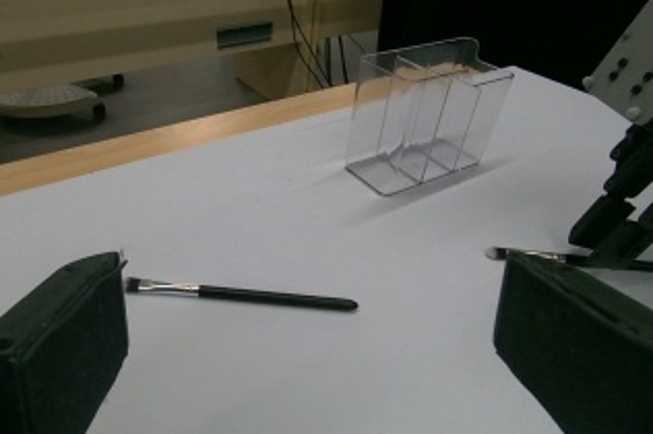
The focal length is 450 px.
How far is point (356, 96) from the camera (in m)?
0.370
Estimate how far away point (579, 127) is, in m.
0.496
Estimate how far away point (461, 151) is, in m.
0.404
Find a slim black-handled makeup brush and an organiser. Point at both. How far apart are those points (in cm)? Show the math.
Slim black-handled makeup brush: pixel (135, 284), depth ≈ 30.0 cm
Organiser: pixel (430, 91), depth ≈ 33.6 cm
Offset across the image ≈ 25.4 cm
Depth offset = 33.6 − 30.0 = 3.6 cm
Straight-line distance = √(offset across the image² + depth offset²) = √(25.4² + 3.6²) = 25.7 cm
